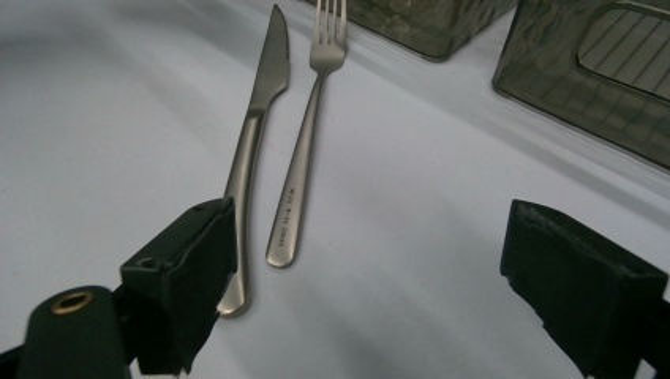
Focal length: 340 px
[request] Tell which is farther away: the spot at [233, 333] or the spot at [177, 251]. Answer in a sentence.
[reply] The spot at [233, 333] is deeper.
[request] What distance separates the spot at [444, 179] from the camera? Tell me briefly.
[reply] Somewhere near 16.6 cm.
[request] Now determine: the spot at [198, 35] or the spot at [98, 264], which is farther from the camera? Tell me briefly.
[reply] Probably the spot at [198, 35].
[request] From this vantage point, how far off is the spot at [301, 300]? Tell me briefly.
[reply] 13.8 cm.
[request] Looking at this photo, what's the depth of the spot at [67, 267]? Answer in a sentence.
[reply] The depth is 15.6 cm.
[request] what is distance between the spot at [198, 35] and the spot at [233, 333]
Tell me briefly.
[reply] ~22.3 cm
